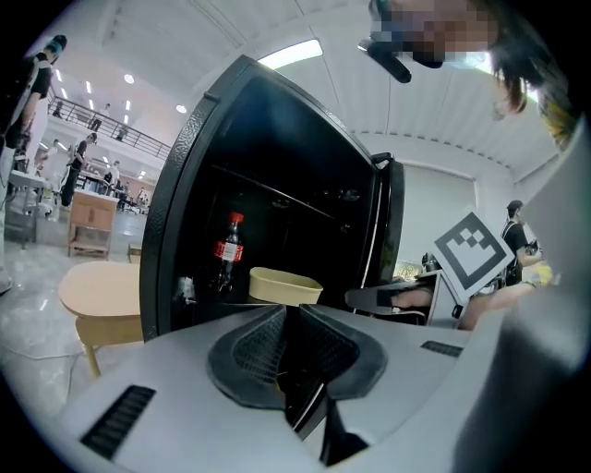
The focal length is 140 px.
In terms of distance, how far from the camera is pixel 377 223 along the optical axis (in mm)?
254

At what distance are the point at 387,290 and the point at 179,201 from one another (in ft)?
0.716

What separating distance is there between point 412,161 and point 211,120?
8.134ft

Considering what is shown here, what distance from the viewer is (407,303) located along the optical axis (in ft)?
0.355

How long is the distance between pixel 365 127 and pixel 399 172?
2.191 m

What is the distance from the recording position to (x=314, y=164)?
24.5 centimetres

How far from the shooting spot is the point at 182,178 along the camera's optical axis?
0.097 metres

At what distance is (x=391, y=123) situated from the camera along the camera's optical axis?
1.392 metres

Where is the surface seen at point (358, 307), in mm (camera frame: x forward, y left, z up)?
(155, -82, -91)

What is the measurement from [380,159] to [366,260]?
0.206 metres

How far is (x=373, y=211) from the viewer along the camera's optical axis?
25.8 cm

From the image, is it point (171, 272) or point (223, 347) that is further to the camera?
point (171, 272)

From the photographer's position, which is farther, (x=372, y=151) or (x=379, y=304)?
(x=372, y=151)

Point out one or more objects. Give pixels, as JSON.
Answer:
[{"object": "round wooden table", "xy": [97, 285]}, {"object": "tan container", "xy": [285, 285]}]

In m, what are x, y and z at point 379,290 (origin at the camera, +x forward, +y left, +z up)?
(0.134, -0.096, -0.062)

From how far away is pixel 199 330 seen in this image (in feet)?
0.199

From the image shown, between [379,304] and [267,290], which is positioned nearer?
[379,304]

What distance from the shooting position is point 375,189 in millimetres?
256
